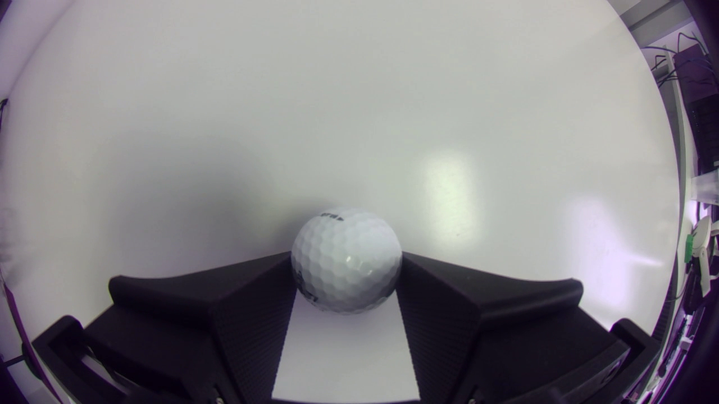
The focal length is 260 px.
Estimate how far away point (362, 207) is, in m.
0.127
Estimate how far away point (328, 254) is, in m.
0.111
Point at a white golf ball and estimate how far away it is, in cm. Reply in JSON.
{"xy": [346, 258], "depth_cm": 11.0}
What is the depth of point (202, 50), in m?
0.129
